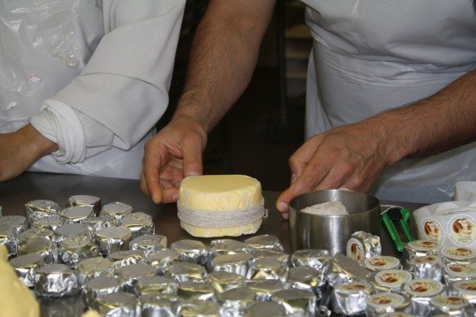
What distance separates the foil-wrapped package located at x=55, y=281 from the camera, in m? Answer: Estimated at 1.491 metres.
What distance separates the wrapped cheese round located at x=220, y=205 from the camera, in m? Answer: Estimated at 1.648 metres.
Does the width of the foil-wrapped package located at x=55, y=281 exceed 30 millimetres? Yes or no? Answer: Yes.
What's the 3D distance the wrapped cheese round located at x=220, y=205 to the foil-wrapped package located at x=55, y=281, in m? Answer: Roughly 0.271 metres in a straight line.
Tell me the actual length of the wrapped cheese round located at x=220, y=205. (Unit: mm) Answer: Roughly 118 millimetres at its longest.
